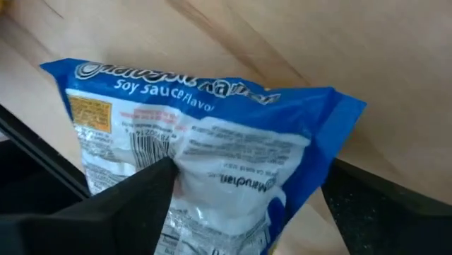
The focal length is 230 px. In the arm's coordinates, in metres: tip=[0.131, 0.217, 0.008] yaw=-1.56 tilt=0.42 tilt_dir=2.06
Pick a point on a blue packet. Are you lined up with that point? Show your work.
Blue packet: at (212, 156)
Where the gripper would land: (249, 166)
Gap right in the picture ≈ -0.010 m
Gap up in the picture ≈ 0.017 m
Picture right, in the arm's axes = (cos(yaw), sin(yaw)) = (cos(-1.56), sin(-1.56)) = (0.011, -1.000)
Picture up, in the arm's axes = (-sin(yaw), cos(yaw)) = (1.000, 0.011)
Move = gap right × picture right + gap up × picture up = -0.010 × (0.011, -1.000) + 0.017 × (1.000, 0.011) = (0.017, 0.010) m
Target = tip + move = (0.131, 0.217) + (0.017, 0.010) = (0.148, 0.227) m
Length of the move = √(0.017² + 0.010²) = 0.01972 m
Lined up (within 0.02 m)? 0.01972 < 0.02, so yes
